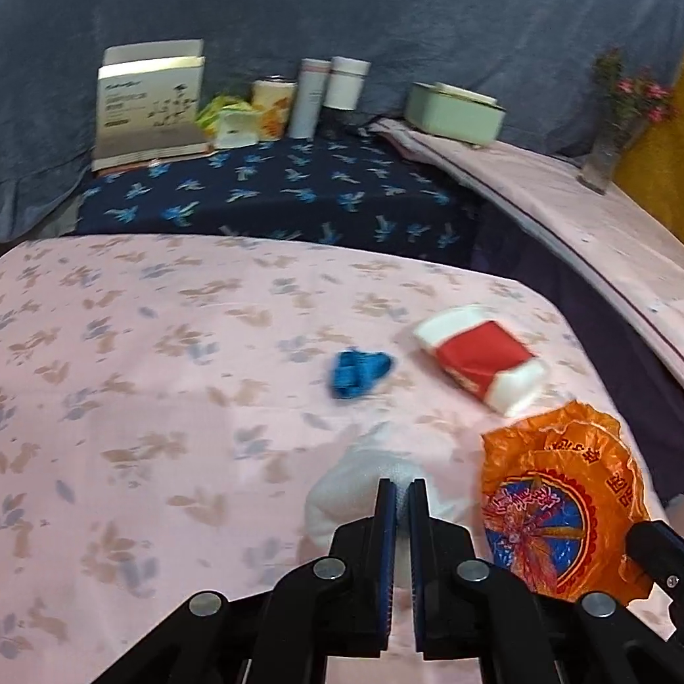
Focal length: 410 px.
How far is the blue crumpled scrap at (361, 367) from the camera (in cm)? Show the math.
Physical size: about 3.2 cm
Edge pixels: (359, 398), (363, 350)
Apparent size = sqrt((363 - 359)^2 + (398 - 350)^2) = 48 px
Distance = focal length * physical size / apparent size = 410 * 3.2 / 48 = 27.3 cm
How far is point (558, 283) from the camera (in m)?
0.692
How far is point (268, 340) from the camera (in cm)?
28.3
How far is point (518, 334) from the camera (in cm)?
37.2
